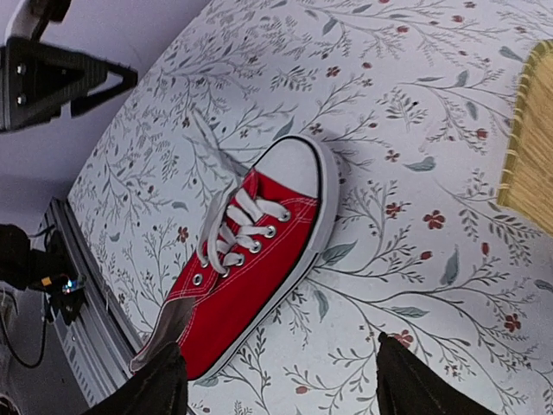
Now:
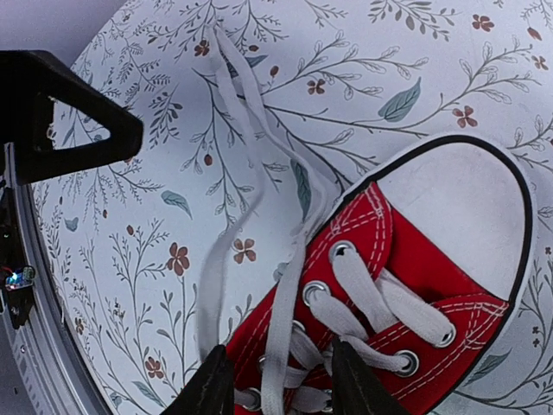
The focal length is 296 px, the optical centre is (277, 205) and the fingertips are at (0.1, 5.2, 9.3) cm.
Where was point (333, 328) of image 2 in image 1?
[239, 221]
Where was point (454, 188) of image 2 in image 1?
[280, 157]
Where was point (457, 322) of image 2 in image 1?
[289, 208]
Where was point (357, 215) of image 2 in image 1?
[246, 179]
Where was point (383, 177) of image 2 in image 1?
[257, 163]
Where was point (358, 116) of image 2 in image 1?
[262, 144]
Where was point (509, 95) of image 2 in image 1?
[343, 109]
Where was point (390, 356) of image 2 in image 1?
[262, 228]
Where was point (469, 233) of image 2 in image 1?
[289, 173]
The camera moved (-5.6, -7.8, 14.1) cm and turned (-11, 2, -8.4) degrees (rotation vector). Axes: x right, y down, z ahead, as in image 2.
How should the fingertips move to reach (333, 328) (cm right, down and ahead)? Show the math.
Match in image 1: (239, 221)
Lens distortion: small
Corrected for the turn = (239, 221) rotated by (11, -2, 8.4) degrees = (230, 157)
Shift in y = 157 - 328 = -171 px
Pixels from centre = 157 - 205 = -48 px
Depth = (focal length · move down - pixels from centre · move ahead) / shift = (296 · (-7.8) - (-48) · 14.1) / (-171) = (-2308.8 - (-676.8)) / (-171) = -1632 / (-171) = 9.5 cm
Right of the camera ≈ 1.9 cm
Down from the camera ≈ 4.3 cm
From the fingertips = (right, down, depth) - fingertips = (1.9, 4.3, 9.5) - (0.1, 5.2, 9.3) = (1.8, -0.9, 0.2) cm
Would closing now pinch that exact spot? maybe
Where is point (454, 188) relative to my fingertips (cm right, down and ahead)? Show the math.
Match in image 1: (280, 157)
Lens distortion: too large to triangulate
Estimated depth ≈ 8.6 cm
Right of the camera ≈ 5.9 cm
Down from the camera ≈ -0.6 cm
From the fingertips = (right, down, depth) - fingertips = (5.9, -0.6, 8.6) - (0.1, 5.2, 9.3) = (5.8, -5.8, -0.7) cm
Would closing now pinch that exact spot? no
